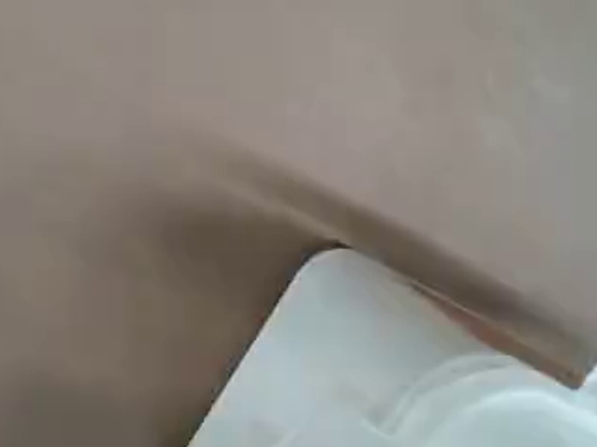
measured depth of point (58,176) (inches) = 9.1
d(point (272,156), point (541,214)) (inches) = 4.3
depth to point (541,214) (inches) = 11.3
point (12,38) z-depth (inches) = 8.5
